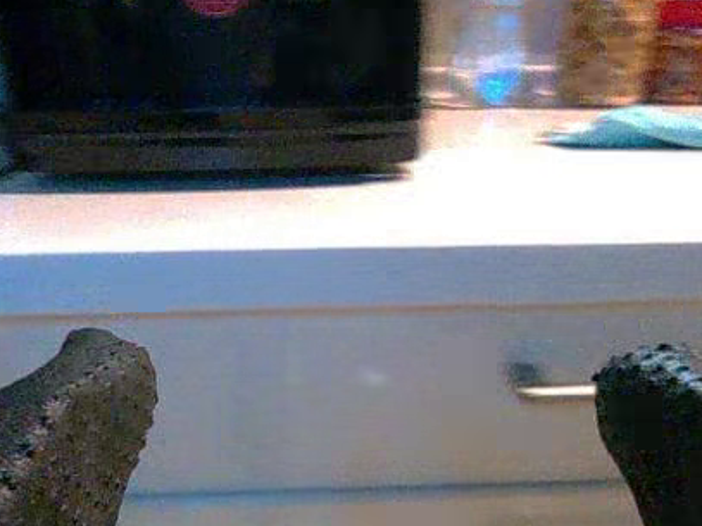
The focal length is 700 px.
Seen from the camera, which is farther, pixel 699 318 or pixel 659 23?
pixel 659 23

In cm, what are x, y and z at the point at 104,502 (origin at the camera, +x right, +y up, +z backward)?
(-3.0, -2.9, -8.2)

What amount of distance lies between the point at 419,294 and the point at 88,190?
24.4cm

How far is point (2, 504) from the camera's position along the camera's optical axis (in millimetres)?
61

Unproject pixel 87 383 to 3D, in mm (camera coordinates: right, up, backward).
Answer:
(-32, -14, -81)

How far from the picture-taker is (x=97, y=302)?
35.6 centimetres

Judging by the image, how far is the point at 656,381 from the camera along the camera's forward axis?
8.9 centimetres

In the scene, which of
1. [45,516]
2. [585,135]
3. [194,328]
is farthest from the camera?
[585,135]

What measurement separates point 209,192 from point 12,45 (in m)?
0.159

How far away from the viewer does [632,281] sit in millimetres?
365

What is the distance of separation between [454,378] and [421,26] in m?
0.235

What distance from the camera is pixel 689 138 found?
56.9cm

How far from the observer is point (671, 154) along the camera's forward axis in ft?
1.830

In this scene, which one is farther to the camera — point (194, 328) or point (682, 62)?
point (682, 62)

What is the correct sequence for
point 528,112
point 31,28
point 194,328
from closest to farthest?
point 194,328 → point 31,28 → point 528,112

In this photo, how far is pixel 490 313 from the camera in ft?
1.222

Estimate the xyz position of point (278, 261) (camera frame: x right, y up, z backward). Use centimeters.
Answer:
(-3.7, 0.0, -35.3)

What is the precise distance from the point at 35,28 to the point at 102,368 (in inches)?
17.44

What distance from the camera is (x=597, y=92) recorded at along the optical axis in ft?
2.529

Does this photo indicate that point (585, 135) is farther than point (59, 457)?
Yes

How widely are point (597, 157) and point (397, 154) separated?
17.3 cm

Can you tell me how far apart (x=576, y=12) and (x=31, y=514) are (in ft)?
2.622

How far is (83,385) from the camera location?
80 mm
